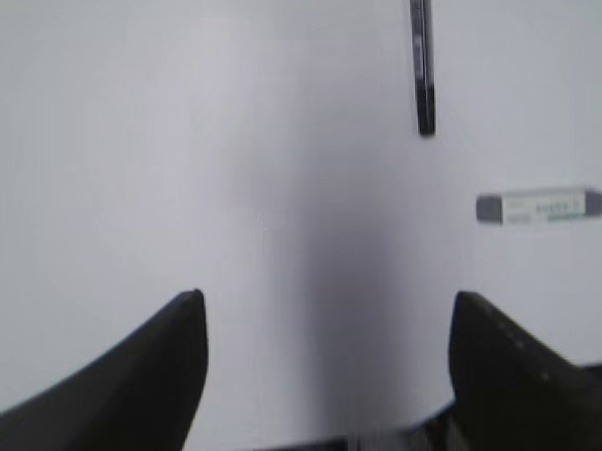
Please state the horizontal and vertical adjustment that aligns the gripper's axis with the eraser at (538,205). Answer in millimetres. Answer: Right: 113 millimetres, then down: 22 millimetres
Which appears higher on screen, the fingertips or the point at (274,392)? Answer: The fingertips
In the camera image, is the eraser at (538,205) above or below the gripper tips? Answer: Above
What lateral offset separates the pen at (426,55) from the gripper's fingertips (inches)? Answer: Right: 2.0 inches
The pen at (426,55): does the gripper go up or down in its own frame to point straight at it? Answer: Up
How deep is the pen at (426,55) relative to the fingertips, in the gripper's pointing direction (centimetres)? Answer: 15.4 centimetres
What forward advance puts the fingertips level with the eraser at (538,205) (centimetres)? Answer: 14.1 centimetres
